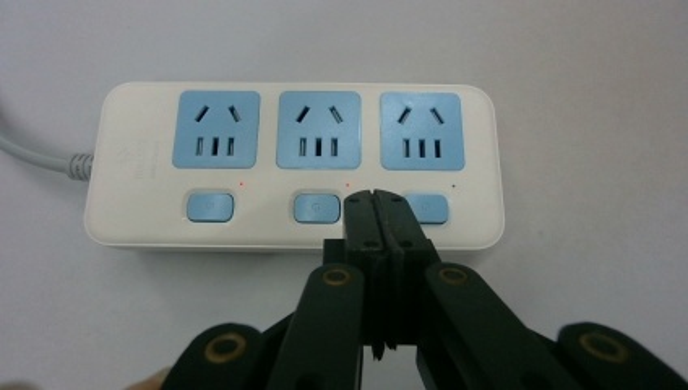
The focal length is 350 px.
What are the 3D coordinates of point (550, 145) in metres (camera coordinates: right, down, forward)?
(0.104, -0.025, 0.176)

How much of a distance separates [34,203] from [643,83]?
1.026 feet

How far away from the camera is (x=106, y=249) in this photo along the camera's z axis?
162 millimetres

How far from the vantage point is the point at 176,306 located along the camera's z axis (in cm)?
15.7

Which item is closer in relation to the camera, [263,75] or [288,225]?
[288,225]

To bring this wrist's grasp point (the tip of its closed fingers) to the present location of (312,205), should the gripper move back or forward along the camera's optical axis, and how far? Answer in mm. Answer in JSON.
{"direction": "forward", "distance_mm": 25}

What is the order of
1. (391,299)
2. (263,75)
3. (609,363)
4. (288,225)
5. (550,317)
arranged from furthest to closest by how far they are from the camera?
(263,75)
(550,317)
(288,225)
(391,299)
(609,363)

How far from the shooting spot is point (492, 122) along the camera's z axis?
14.8 centimetres

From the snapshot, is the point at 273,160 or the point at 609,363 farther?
the point at 273,160

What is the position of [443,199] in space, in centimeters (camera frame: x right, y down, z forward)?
(3.9, 0.1, 13.9)

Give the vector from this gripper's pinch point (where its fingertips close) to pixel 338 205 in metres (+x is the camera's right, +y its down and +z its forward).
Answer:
(-0.012, -0.003, 0.025)

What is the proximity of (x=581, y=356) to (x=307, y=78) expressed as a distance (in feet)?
0.540

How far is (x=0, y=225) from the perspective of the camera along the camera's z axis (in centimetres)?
16.4

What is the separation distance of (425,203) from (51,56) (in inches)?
8.10

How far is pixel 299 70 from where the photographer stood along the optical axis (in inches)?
7.24

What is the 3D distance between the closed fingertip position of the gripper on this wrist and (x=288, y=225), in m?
0.039

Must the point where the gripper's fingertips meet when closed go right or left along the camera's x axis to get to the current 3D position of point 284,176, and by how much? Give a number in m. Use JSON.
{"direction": "left", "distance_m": 0.033}

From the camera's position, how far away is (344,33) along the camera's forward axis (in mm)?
189

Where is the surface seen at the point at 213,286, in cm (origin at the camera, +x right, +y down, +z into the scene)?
(-5.9, 4.1, 15.9)

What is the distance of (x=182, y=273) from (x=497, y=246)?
14.6 centimetres

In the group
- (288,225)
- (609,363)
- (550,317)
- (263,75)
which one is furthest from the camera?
(263,75)

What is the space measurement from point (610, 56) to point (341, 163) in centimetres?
16.5

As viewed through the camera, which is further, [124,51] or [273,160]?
[124,51]

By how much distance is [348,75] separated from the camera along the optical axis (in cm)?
18.4

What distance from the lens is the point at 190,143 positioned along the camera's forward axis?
0.469 ft

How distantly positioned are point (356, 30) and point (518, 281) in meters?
0.151

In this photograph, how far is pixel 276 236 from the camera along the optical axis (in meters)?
0.136
